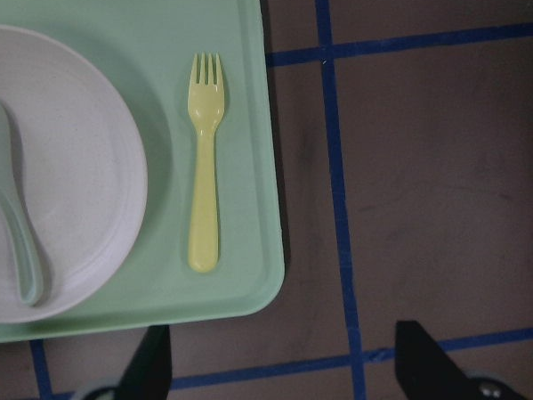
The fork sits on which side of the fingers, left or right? left
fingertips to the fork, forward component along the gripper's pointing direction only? 14.7 cm
